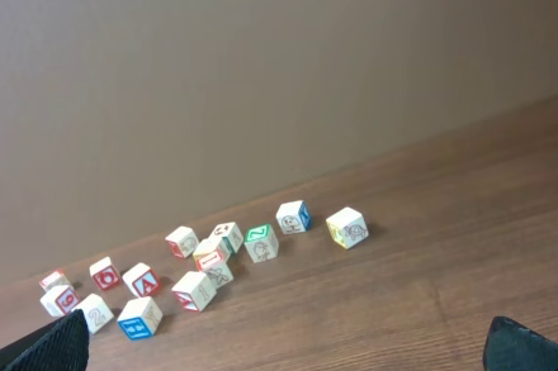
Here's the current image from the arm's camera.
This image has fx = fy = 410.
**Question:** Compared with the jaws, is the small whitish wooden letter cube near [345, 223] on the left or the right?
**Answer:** right

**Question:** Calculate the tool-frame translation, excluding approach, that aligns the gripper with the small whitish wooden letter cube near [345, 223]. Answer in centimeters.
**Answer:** right: 6.1 centimeters / down: 15.1 centimeters

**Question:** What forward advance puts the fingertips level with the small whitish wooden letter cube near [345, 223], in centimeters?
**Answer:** 31.5 centimeters

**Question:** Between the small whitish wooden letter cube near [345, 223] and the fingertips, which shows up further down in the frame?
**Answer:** the fingertips

